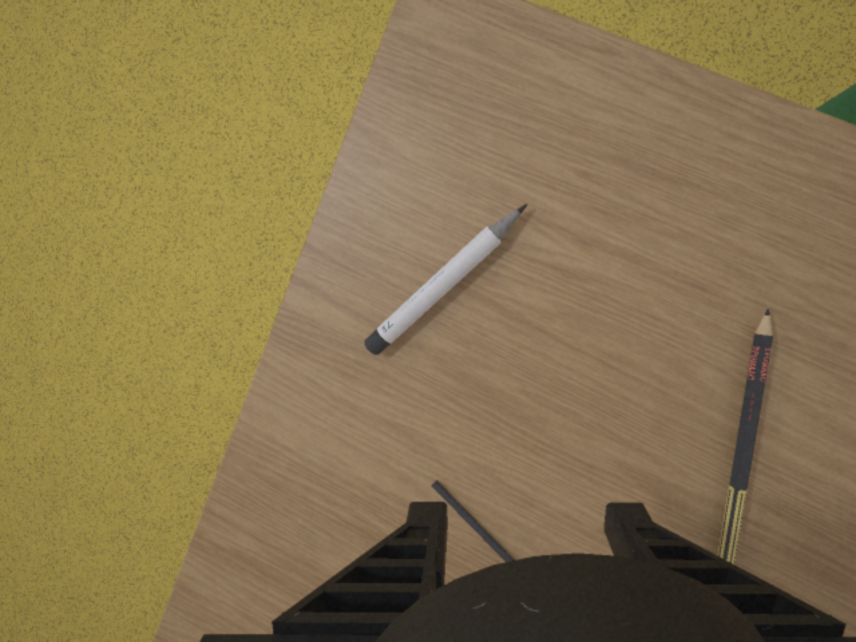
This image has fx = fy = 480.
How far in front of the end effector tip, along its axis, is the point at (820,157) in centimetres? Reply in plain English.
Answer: Looking down the gripper's axis, the fingertips are behind the point at (820,157) by 10.5 centimetres.
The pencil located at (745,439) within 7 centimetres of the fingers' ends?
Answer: no
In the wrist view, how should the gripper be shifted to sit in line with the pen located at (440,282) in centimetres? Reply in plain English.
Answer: In the plane perpendicular to the gripper's axis, the tool must move to align with the pen located at (440,282) by 2.9 centimetres left and 4.3 centimetres up.
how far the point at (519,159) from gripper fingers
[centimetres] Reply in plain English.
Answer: Distance from the claw tips to the point at (519,159) is estimated at 16.2 centimetres.
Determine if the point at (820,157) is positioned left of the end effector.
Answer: no
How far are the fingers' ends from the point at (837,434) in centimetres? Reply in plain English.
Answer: The straight-line distance between the gripper tips and the point at (837,434) is 17.2 centimetres.
